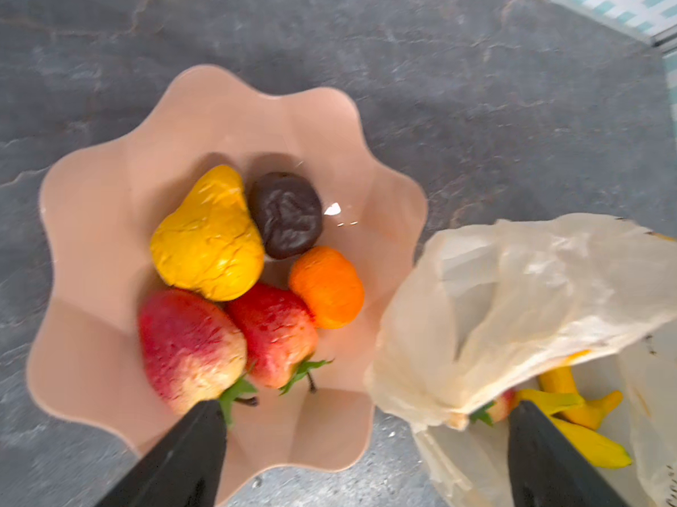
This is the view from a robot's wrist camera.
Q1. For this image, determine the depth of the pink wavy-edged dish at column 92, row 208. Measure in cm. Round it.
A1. approx. 23cm

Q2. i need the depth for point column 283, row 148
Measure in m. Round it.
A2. approx. 0.29m

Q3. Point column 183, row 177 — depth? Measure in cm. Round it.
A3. approx. 27cm

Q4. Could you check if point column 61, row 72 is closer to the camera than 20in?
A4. yes

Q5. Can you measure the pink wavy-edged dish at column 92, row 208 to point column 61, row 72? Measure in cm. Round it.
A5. approx. 11cm

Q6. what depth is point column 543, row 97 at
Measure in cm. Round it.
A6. approx. 47cm

